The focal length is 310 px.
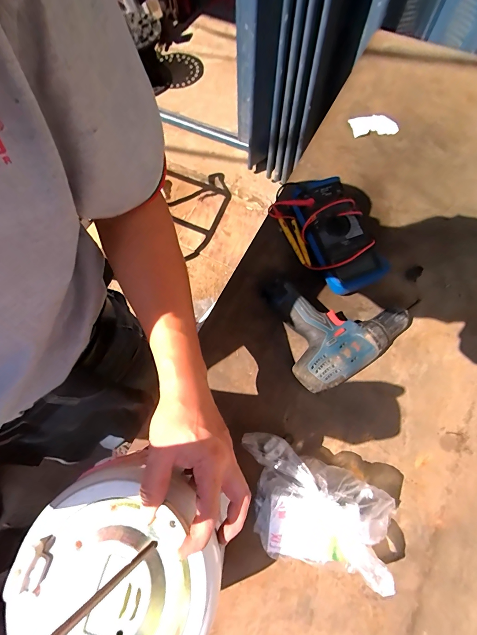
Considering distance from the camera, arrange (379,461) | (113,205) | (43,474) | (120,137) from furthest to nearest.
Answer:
(43,474), (379,461), (113,205), (120,137)

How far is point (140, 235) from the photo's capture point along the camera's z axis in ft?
1.14

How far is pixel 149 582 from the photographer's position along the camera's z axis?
264 mm

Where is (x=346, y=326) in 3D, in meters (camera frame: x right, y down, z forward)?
(0.160, 0.013, 0.453)

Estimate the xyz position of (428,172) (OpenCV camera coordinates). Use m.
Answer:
(0.364, -0.277, 0.587)

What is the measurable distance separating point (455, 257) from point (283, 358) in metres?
0.32

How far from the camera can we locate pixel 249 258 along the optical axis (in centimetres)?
54.7

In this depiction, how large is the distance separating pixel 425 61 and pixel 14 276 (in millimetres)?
861

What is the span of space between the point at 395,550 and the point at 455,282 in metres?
0.40

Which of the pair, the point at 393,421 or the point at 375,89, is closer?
the point at 393,421

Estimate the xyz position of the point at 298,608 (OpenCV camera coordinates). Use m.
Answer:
(0.075, 0.361, 0.382)

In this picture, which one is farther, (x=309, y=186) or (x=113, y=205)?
(x=309, y=186)

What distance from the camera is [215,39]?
6.137 ft

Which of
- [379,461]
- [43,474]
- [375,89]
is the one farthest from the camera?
[43,474]

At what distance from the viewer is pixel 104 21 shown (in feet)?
0.68

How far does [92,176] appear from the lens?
0.25 metres

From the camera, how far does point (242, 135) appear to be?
144.3cm

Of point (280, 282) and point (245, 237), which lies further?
point (245, 237)

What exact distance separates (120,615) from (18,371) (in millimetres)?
229

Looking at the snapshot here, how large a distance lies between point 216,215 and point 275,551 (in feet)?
4.61

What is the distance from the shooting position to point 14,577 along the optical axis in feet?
0.83

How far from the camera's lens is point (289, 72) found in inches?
41.87

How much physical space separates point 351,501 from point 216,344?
276mm
